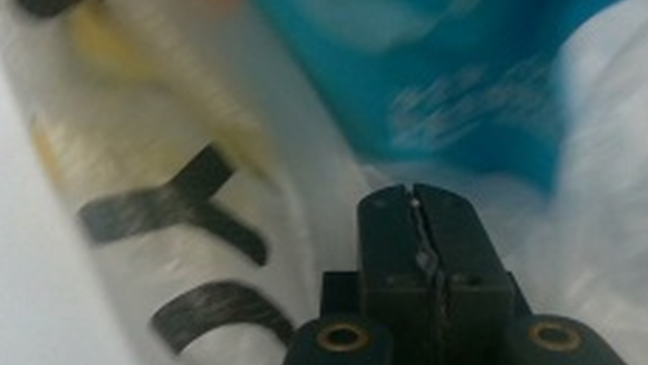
> Given the plastic bag at [168, 233] and pixel [52, 253], return the one closer to the camera. Use a full sentence.
Of pixel [52, 253] and the plastic bag at [168, 233], the one nearer the lens is the plastic bag at [168, 233].
> Can you tell how far pixel [83, 346] is from the camera? I need it in millimetres. Use a full sentence.
Pixel [83, 346] has a depth from the camera of 128 millimeters.
> Which one's further back, pixel [304, 134] or pixel [609, 360]? Use a full sentence.
Of pixel [304, 134] and pixel [609, 360], the one sitting further away is pixel [304, 134].
> I'd like the distance from the camera to pixel [148, 256]. I need it in millimetres. Use a full sentence.
The estimated depth of pixel [148, 256] from the camera is 96 millimeters.
> Can you tell how far pixel [425, 281] is from the camera? I need it in millimetres. Use a full sentence.
Pixel [425, 281] has a depth from the camera of 80 millimeters.
> What depth does the camera see pixel [377, 222] at? I need it in millimetres. Use a full sentence.
Seen from the camera, pixel [377, 222] lies at a depth of 96 millimeters.
> For the log: distance between pixel [148, 256] and pixel [377, 222]? I need it in millimetres. Use a full sentence.
The Euclidean distance from pixel [148, 256] to pixel [377, 222] measures 36 millimeters.
